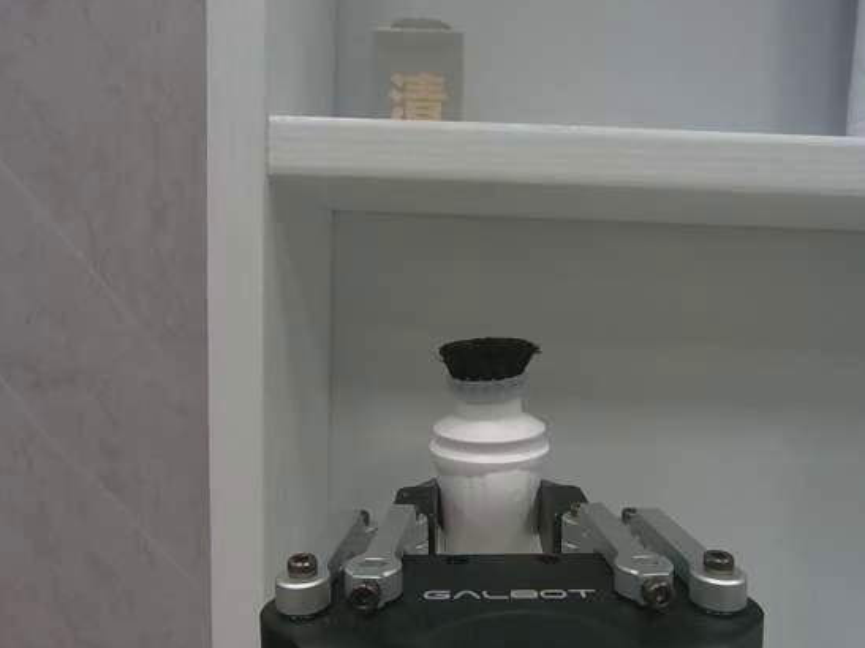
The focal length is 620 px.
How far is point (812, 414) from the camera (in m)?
0.28
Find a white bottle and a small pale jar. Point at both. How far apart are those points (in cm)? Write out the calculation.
White bottle: pixel (489, 462), depth: about 20.9 cm
Small pale jar: pixel (418, 75), depth: about 21.4 cm
Gap in the image plane: about 13.6 cm
Depth gap = 21.4 - 20.9 = 0.5 cm
Distance = sqrt(gap in the image plane^2 + depth gap^2) = sqrt(13.6^2 + 0.5^2) = 13.6 cm
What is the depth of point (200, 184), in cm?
28.4
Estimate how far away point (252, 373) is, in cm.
19.0
